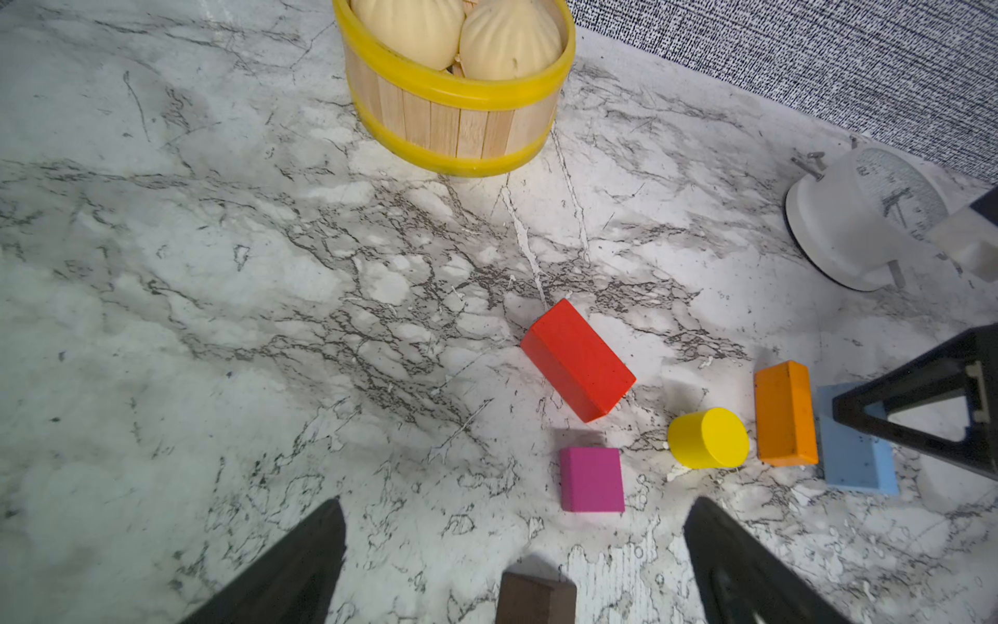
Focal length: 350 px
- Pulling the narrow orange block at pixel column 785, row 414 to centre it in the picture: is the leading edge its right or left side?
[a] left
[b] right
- a
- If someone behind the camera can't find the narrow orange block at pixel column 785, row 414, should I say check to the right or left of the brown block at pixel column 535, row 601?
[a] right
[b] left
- a
